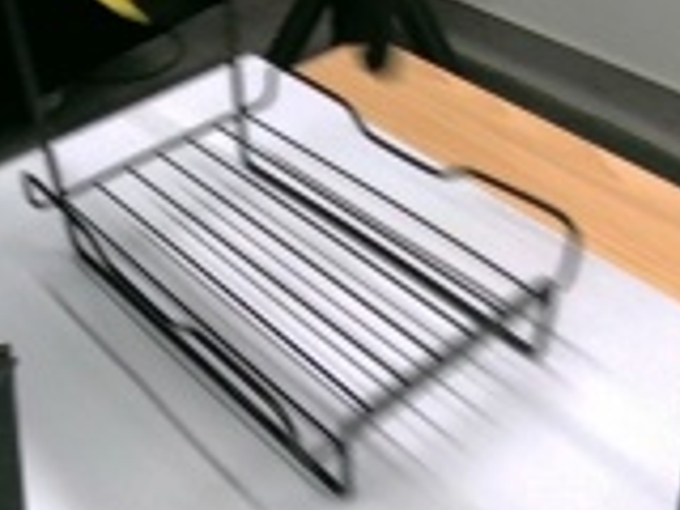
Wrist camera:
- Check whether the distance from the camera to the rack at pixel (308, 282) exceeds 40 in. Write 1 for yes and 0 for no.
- 0
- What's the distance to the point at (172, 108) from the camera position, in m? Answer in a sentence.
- The point at (172, 108) has a depth from the camera of 0.543 m.
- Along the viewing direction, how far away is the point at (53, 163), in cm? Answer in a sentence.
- The depth of the point at (53, 163) is 42.2 cm.
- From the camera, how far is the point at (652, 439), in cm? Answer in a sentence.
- From the lens, the point at (652, 439) is about 35.4 cm away.
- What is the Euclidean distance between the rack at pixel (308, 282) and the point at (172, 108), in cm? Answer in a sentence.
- A straight line from the rack at pixel (308, 282) to the point at (172, 108) would be 17.3 cm long.
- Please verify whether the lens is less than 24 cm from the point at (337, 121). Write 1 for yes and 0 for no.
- 0
